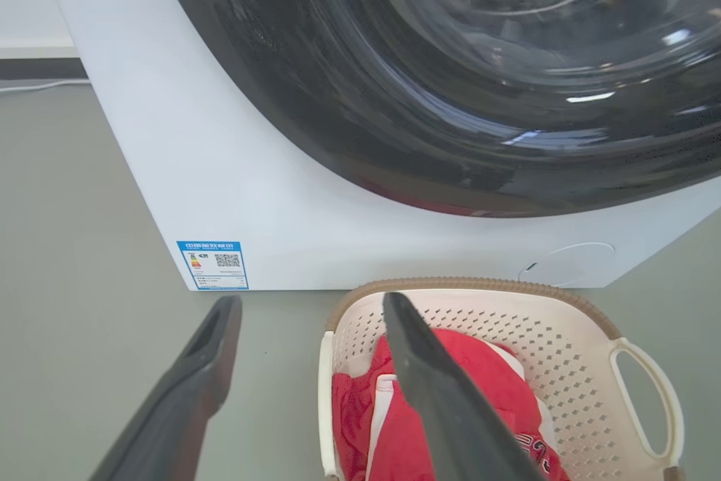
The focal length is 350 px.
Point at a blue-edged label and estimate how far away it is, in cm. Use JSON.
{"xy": [213, 259], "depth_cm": 41.4}
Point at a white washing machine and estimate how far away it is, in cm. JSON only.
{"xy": [368, 140], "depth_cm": 24.1}
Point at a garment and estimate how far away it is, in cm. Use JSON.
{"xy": [385, 459], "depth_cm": 34.6}
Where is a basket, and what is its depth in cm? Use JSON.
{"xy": [533, 317], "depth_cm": 38.9}
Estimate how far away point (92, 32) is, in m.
0.205
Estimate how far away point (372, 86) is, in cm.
21.6
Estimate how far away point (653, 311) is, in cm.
51.2
